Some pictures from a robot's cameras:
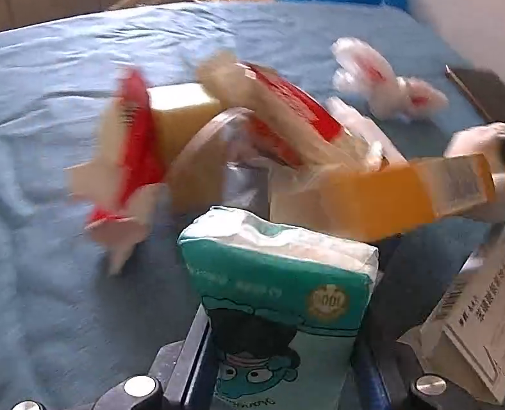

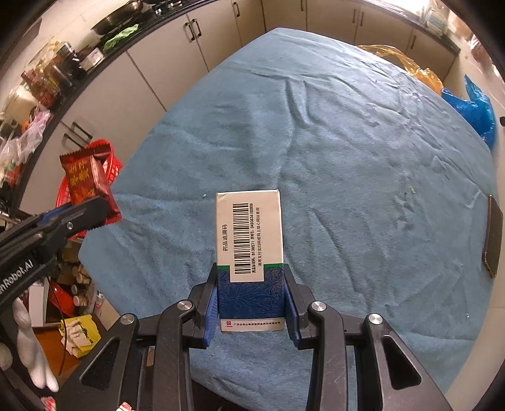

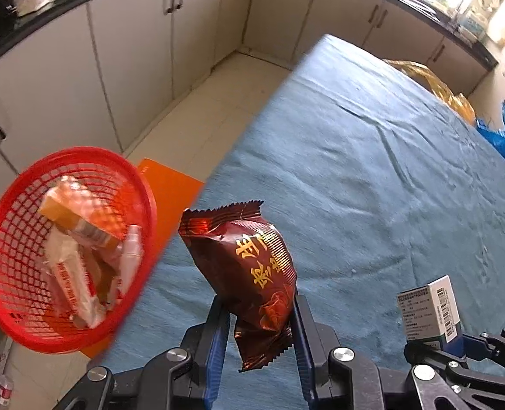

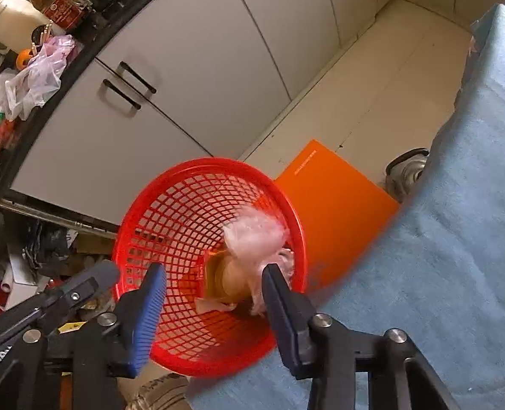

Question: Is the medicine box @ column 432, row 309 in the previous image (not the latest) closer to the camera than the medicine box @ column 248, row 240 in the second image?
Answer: no

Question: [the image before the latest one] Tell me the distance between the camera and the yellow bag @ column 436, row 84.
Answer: about 78.9 centimetres

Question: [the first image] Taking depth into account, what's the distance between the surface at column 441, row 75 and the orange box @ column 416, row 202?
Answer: about 34.9 centimetres

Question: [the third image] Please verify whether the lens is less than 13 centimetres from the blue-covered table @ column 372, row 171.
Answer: no

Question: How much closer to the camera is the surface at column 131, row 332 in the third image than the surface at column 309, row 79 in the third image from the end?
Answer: 7.9 centimetres

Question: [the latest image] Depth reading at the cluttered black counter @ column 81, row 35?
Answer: about 42.3 centimetres

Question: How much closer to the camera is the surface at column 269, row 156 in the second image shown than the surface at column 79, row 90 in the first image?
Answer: 10.1 centimetres

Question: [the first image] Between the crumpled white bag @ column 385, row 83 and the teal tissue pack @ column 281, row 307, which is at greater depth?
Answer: the crumpled white bag

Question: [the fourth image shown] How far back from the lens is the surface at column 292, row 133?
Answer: about 103.9 centimetres

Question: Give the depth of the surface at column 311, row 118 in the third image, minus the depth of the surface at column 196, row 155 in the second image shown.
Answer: 9.2 centimetres

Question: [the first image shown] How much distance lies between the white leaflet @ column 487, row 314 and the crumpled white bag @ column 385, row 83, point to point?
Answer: about 21.9 centimetres

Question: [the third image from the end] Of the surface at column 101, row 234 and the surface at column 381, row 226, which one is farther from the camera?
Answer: the surface at column 101, row 234

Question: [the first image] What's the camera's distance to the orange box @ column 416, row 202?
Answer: about 12.1 centimetres

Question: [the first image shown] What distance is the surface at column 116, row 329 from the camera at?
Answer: about 17.7 centimetres

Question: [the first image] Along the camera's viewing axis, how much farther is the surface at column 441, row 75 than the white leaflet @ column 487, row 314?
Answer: about 25.1 centimetres

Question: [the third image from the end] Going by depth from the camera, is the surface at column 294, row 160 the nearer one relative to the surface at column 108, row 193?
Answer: no

